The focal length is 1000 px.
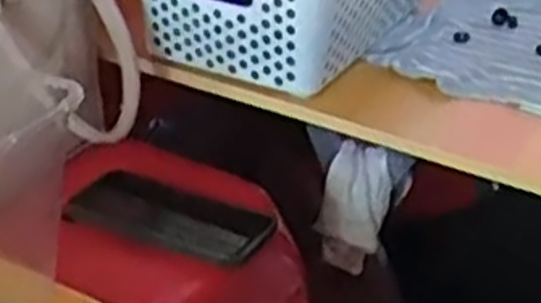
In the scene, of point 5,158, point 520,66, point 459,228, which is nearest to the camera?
point 5,158

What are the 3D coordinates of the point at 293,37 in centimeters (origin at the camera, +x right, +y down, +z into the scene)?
(1.8, -9.3, 81.3)

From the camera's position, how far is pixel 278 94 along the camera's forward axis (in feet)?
2.775

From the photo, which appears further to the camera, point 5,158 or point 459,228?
point 459,228

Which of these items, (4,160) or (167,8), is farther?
(167,8)

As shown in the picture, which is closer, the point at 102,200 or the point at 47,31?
the point at 47,31

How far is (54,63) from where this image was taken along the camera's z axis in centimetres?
82.8

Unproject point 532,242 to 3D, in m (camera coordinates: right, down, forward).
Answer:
(0.263, 0.092, 1.011)

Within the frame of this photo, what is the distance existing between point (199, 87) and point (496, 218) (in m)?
0.332

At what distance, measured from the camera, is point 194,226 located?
3.149 ft

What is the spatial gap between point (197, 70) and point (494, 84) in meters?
0.258

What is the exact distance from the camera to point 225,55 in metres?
0.862

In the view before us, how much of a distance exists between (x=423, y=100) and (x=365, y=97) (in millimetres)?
49

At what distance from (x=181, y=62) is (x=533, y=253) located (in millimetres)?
416

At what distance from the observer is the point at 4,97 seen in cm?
75.7

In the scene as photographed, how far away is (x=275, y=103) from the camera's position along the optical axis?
2.790 feet

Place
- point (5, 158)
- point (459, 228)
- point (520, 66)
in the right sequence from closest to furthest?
point (5, 158) < point (520, 66) < point (459, 228)

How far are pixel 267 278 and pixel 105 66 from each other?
0.805 feet

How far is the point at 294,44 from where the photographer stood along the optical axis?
2.678ft

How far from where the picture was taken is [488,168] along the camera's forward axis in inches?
29.79

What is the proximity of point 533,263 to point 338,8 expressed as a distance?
38.7 centimetres

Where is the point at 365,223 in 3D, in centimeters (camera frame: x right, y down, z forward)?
(9.1, 6.9, 95.7)

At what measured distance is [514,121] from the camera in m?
0.804
